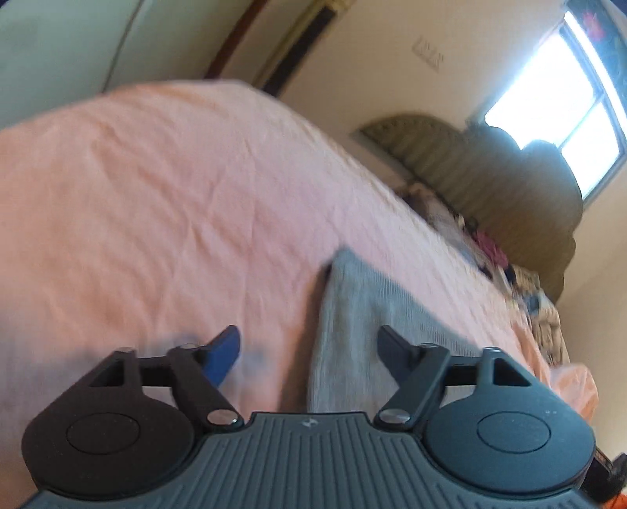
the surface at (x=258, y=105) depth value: 51.2 cm
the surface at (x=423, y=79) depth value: 106.5 cm
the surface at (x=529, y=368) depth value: 55.6 cm
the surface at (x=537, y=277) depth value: 145.8 cm
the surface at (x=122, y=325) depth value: 13.8 cm
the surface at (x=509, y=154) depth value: 117.0 cm
